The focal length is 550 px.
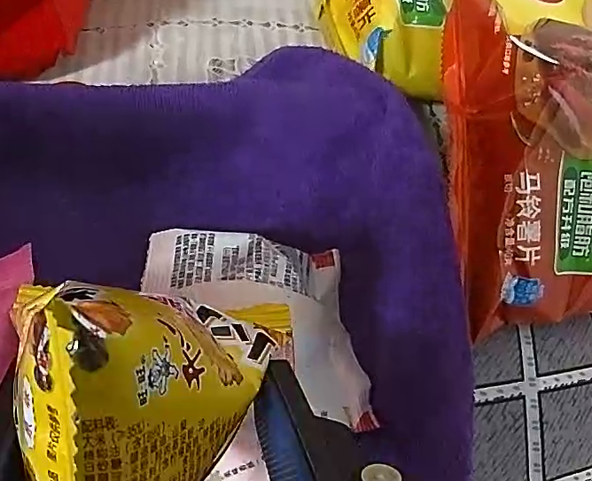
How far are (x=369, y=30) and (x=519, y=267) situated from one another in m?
0.101

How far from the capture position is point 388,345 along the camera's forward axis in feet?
0.517

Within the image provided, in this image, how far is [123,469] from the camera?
0.071 metres

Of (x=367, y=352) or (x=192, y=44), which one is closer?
(x=367, y=352)

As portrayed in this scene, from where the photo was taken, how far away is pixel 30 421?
73 mm

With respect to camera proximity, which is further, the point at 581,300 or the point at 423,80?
the point at 423,80

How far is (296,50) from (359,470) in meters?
0.164

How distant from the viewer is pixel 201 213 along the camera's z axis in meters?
0.185

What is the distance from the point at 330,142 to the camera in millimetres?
178

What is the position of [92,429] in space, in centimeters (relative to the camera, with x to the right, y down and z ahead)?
(-2.6, 2.6, 6.6)

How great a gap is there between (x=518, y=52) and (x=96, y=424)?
169 mm

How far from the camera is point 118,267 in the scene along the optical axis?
0.178 metres

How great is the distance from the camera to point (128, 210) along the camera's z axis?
7.25 inches

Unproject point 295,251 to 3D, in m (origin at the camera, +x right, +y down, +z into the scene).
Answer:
(0.000, 0.003, 0.175)

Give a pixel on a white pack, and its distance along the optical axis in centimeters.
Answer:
(256, 269), 16.2 centimeters

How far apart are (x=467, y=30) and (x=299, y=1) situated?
0.103 m

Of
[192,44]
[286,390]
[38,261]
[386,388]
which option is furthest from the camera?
[192,44]

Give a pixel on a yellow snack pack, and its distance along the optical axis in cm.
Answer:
(123, 429), 7.0 cm

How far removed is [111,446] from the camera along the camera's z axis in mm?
69
